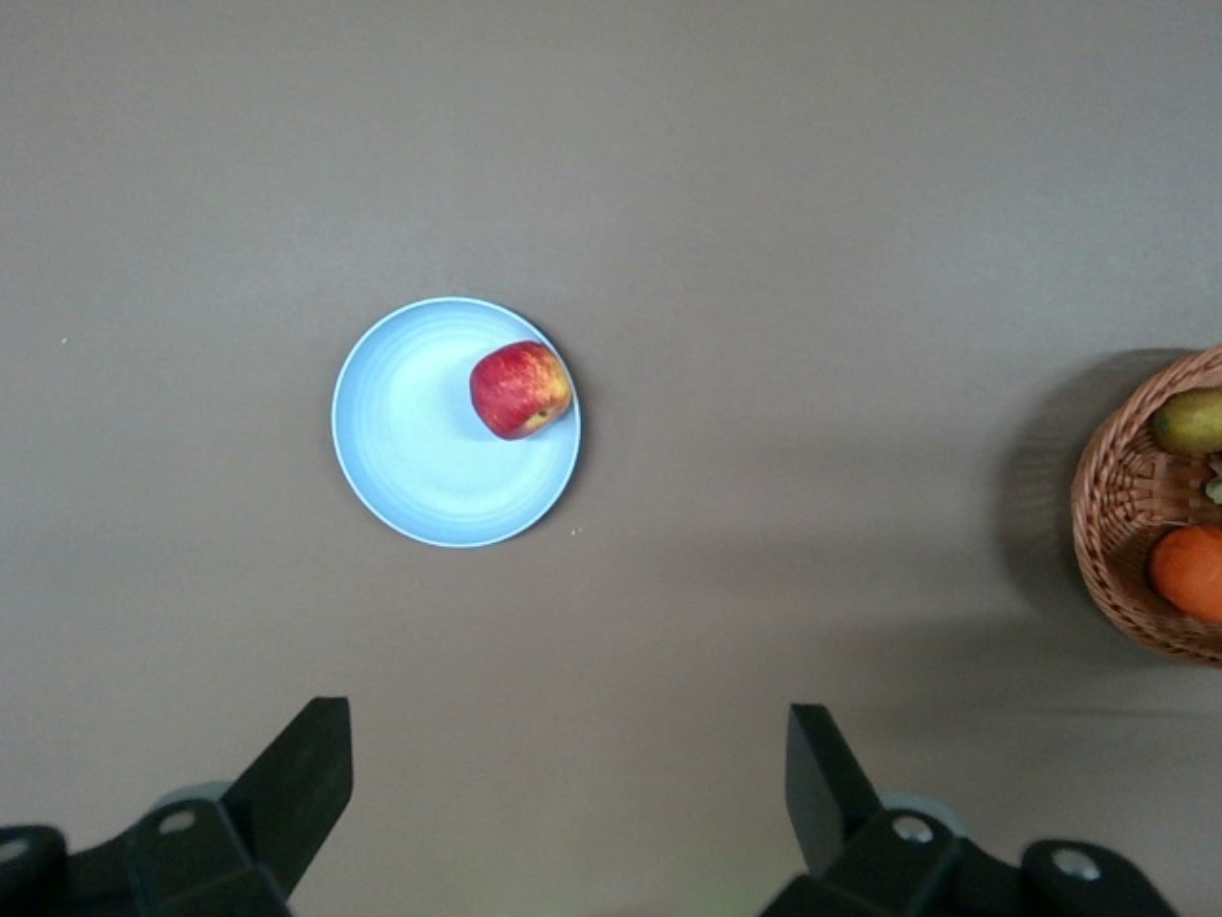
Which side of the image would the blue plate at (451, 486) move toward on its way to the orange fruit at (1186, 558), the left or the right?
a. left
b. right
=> b
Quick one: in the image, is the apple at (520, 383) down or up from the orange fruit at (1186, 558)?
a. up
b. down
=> a
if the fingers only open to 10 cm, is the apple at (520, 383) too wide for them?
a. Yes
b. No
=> b
